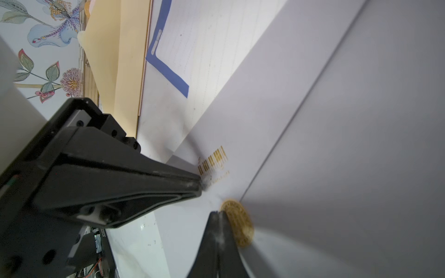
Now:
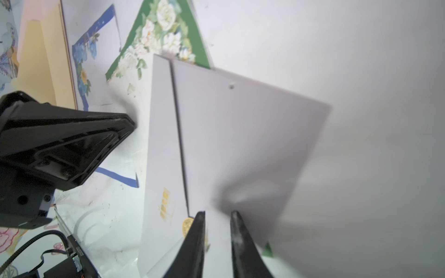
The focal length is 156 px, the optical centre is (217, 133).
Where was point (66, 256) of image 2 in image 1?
[89, 231]
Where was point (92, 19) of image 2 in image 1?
out of view
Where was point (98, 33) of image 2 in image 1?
out of view
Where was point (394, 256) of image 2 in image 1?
out of view
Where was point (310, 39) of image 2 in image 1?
out of view
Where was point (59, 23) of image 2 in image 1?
out of view
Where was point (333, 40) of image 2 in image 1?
out of view
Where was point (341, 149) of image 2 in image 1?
out of view
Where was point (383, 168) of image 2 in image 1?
out of view
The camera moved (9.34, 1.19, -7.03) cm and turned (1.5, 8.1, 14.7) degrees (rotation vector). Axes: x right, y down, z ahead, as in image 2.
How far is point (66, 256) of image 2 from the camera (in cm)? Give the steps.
Same point in image 1: (89, 231)
Lens distortion: small, but non-square pixels can throw off triangulation
Estimated depth: about 39.0 cm
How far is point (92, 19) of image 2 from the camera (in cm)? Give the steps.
Same point in image 1: out of view, so can't triangulate
Estimated depth: about 16.8 cm
